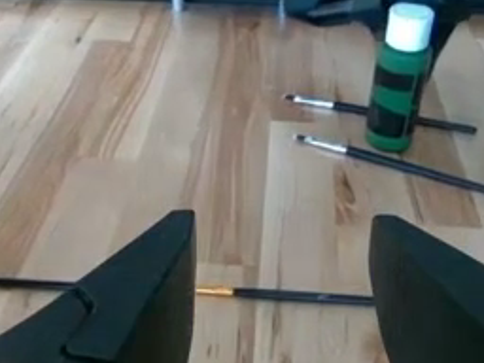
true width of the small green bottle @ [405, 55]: 31 millimeters
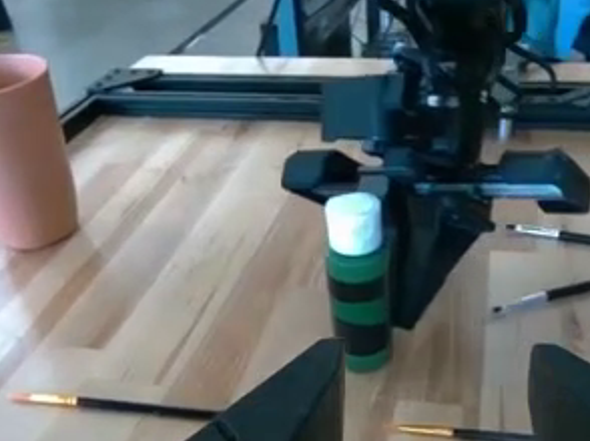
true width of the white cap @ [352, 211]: 26 millimeters
